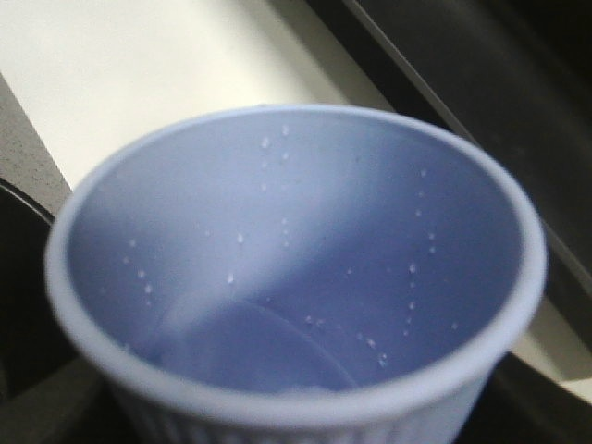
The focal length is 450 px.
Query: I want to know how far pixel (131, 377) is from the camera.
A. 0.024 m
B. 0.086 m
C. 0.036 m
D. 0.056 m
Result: D. 0.056 m
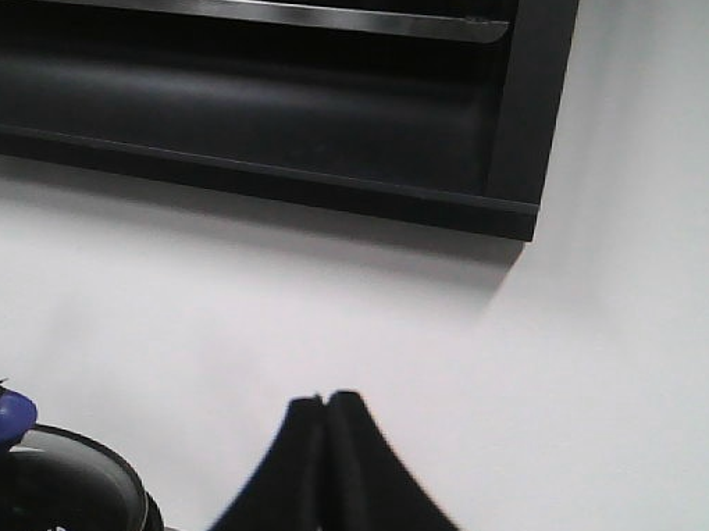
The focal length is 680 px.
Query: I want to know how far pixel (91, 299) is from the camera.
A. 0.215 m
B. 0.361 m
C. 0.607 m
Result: C. 0.607 m
